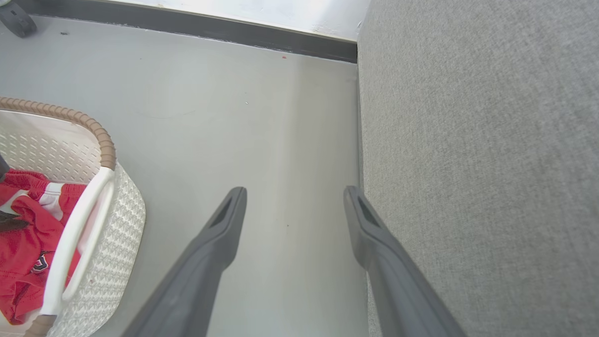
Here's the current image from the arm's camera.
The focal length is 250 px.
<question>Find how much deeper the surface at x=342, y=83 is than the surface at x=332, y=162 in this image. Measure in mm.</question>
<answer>98</answer>
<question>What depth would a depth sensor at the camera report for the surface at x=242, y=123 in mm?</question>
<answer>450</answer>
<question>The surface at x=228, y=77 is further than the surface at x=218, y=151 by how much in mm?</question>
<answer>85</answer>
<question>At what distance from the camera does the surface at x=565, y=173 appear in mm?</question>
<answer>92</answer>
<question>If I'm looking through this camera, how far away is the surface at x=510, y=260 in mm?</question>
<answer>100</answer>
